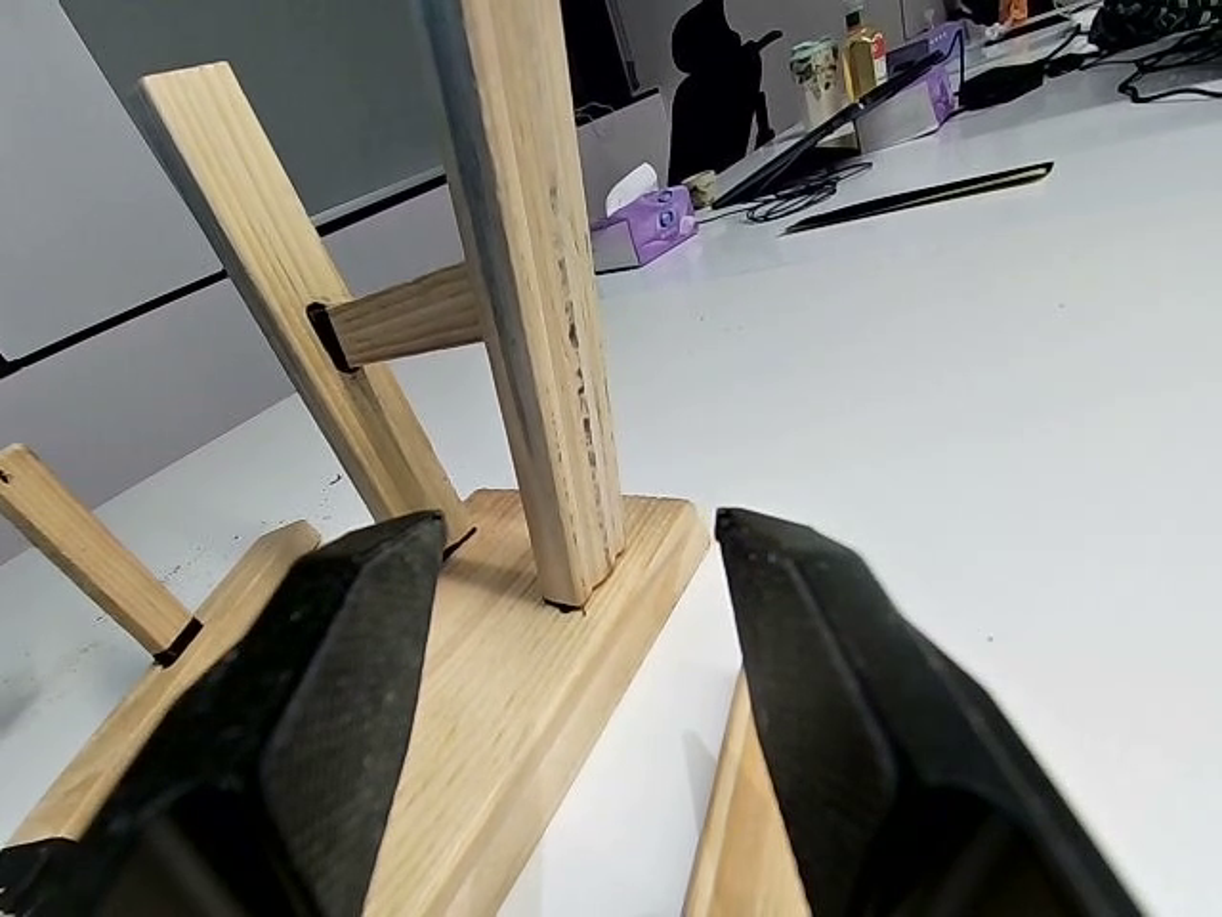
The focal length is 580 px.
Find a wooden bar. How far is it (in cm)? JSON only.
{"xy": [499, 48], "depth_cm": 12.6}
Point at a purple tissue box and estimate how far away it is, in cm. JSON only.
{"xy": [642, 230], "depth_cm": 70.0}
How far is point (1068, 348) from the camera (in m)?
0.258
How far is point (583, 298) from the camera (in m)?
0.168
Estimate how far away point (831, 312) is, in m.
0.388
